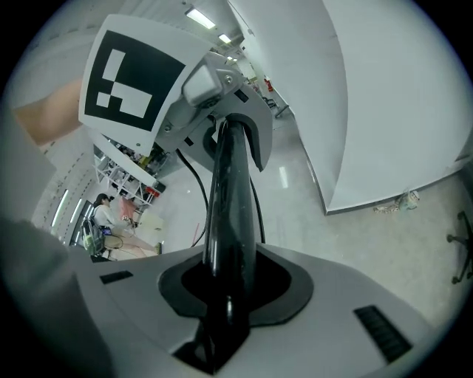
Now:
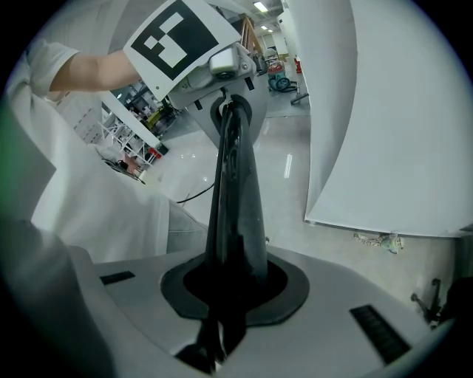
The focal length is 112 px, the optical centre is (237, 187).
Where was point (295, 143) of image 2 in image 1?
[290, 150]
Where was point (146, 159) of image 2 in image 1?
[145, 199]
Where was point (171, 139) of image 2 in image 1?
[166, 175]
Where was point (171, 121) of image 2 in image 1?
[163, 159]
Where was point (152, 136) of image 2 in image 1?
[148, 175]
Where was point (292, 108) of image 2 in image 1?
[277, 121]
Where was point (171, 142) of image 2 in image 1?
[168, 178]
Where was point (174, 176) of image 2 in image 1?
[178, 210]
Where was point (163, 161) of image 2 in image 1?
[162, 198]
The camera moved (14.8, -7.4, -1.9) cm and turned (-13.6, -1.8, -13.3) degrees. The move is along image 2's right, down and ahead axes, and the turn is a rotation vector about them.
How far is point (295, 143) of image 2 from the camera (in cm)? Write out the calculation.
In image 1: (290, 150)
Lens distortion: too large to triangulate
Estimated depth ~ 118.8 cm
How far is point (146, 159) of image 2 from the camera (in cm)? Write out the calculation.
In image 1: (145, 199)
Lens distortion: too large to triangulate
Estimated depth ~ 277.1 cm
